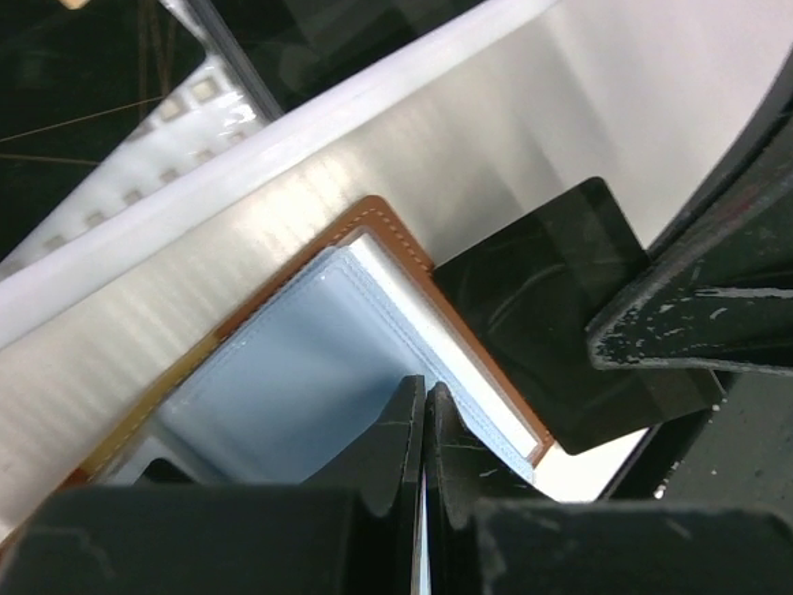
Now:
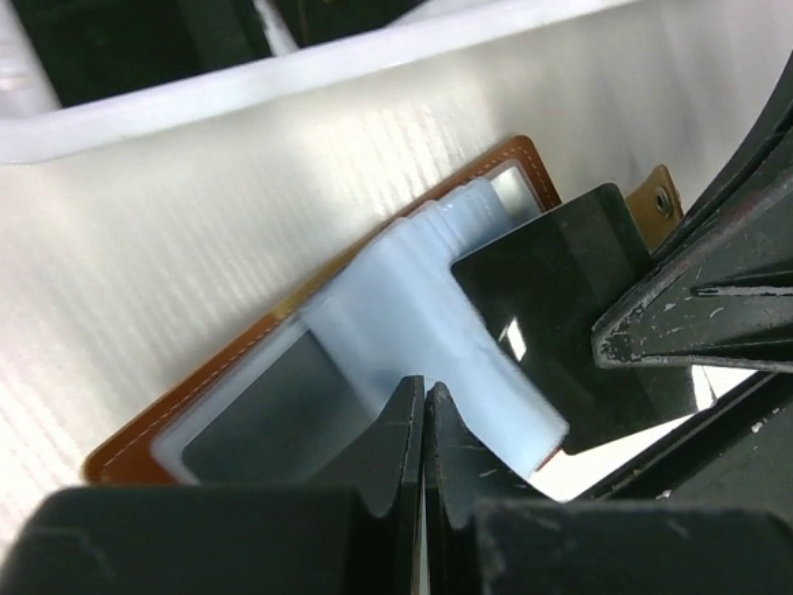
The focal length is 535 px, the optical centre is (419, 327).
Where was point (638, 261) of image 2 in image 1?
moved
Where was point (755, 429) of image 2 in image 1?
[658, 494]
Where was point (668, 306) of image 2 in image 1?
moved
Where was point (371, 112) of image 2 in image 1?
[53, 342]
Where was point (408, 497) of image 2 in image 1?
on the gripper
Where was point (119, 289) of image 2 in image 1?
out of view
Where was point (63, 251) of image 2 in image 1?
out of view
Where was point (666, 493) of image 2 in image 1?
out of view
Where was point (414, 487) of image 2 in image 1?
on the gripper
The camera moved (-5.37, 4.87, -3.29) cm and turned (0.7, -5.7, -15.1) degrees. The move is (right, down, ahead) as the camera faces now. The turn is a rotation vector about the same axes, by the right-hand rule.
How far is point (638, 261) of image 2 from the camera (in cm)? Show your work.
In image 1: it moved, so can't triangulate
Estimated depth ≈ 15.9 cm
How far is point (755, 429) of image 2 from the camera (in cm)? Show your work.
In image 1: (658, 494)
Lens distortion: small
With the camera's turn undone = (658, 494) rotated by (-0.7, 5.7, 15.1) degrees = (669, 576)
Parallax in y = 576 − 429 = 147 px
Pixels from centre = 576 − 327 = 249 px
Depth = (focal length × move down − pixels from centre × move ahead) ÷ parallax = (535 × 4.87 − 249 × (-3.29)) ÷ 147 = (2605.45 − (-819.21)) ÷ 147 = 3424.66 ÷ 147 = 23.3 cm
